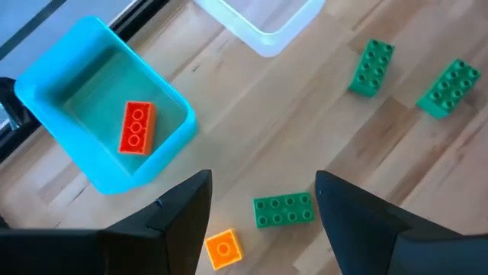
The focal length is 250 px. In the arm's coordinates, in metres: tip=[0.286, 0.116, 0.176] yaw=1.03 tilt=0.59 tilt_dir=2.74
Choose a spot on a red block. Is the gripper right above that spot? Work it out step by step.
Red block: at (137, 127)
Going straight down, the gripper lands at: (270, 192)
Error right in the image ≈ -0.161 m
Error up in the image ≈ 0.080 m
Image right, in the arm's axes = (cos(yaw), sin(yaw)) = (cos(1.03), sin(1.03)) = (0.515, 0.857)
Image up, in the arm's axes = (-sin(yaw), cos(yaw)) = (-0.857, 0.515)
Move = error right × image right + error up × image up = -0.161 × (0.515, 0.857) + 0.080 × (-0.857, 0.515) = (-0.151, -0.097) m
New position = tip + move = (0.286, 0.116) + (-0.151, -0.097) = (0.135, 0.019) m
Length of the move = √((-0.151)² + (-0.097)²) = 0.179 m
Lined up (within 0.02 m)? 0.179 ≥ 0.02, so no
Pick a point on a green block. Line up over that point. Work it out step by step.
Green block: at (284, 210)
Going straight down, the gripper lands at: (270, 192)
Error right in the image ≈ 0.014 m
Error up in the image ≈ -0.020 m
Image right, in the arm's axes = (cos(yaw), sin(yaw)) = (cos(1.03), sin(1.03)) = (0.515, 0.857)
Image up, in the arm's axes = (-sin(yaw), cos(yaw)) = (-0.857, 0.515)
Move = error right × image right + error up × image up = 0.014 × (0.515, 0.857) + (-0.020) × (-0.857, 0.515) = (0.024, 0.002) m
New position = tip + move = (0.286, 0.116) + (0.024, 0.002) = (0.310, 0.118) m
Length of the move = √(0.024² + 0.002²) = 0.024 m
Lined up before moving (within 0.02 m)? 0.024 ≥ 0.02, so no
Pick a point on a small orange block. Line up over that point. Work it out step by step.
Small orange block: at (222, 250)
Going straight down, the gripper lands at: (270, 192)
Error right in the image ≈ -0.053 m
Error up in the image ≈ -0.061 m
Image right, in the arm's axes = (cos(yaw), sin(yaw)) = (cos(1.03), sin(1.03)) = (0.515, 0.857)
Image up, in the arm's axes = (-sin(yaw), cos(yaw)) = (-0.857, 0.515)
Move = error right × image right + error up × image up = -0.053 × (0.515, 0.857) + (-0.061) × (-0.857, 0.515) = (0.025, -0.077) m
New position = tip + move = (0.286, 0.116) + (0.025, -0.077) = (0.311, 0.039) m
Length of the move = √(0.025² + (-0.077)²) = 0.081 m
Lined up before moving (within 0.02 m)? 0.081 ≥ 0.02, so no
